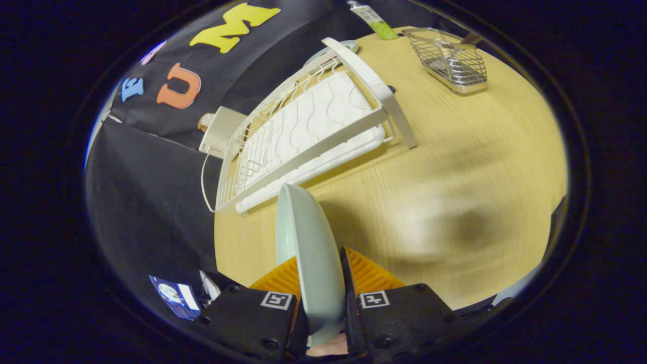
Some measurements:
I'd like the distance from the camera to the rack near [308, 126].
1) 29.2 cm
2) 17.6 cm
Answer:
1
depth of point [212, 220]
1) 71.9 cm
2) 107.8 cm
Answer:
1
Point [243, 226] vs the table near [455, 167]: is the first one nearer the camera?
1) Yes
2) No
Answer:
2
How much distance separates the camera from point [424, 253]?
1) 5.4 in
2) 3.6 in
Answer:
1
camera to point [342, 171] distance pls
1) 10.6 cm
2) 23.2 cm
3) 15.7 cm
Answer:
2
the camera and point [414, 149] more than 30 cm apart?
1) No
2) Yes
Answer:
1
